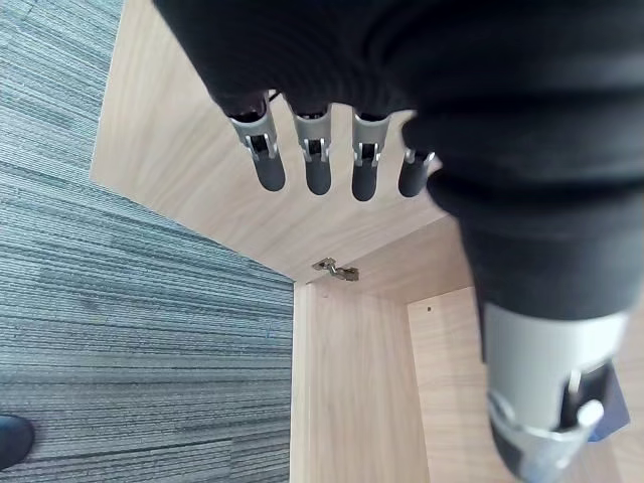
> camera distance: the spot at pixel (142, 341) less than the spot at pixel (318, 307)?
Yes
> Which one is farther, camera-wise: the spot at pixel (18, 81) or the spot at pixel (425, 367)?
The spot at pixel (425, 367)
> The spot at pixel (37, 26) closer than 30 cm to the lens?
No
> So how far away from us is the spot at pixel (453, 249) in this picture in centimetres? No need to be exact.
About 49 cm
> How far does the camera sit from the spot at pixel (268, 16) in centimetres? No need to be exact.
About 6 cm
